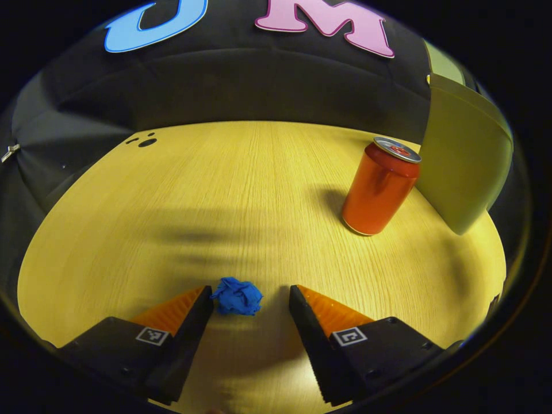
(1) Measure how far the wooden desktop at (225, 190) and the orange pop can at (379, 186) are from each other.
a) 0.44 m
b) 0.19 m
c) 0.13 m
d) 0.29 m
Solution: b
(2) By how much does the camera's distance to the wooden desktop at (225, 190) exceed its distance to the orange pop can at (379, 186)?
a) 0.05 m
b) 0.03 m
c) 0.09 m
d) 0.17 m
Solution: c
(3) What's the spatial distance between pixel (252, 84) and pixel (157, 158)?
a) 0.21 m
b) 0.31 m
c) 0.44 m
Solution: b
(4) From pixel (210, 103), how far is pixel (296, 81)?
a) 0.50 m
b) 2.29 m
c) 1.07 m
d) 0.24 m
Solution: d
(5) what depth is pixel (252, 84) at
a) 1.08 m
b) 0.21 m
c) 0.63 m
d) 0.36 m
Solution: d
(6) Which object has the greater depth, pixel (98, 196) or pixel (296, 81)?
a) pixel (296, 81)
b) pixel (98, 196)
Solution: a
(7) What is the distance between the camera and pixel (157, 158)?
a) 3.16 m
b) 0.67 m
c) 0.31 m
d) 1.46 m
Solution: c
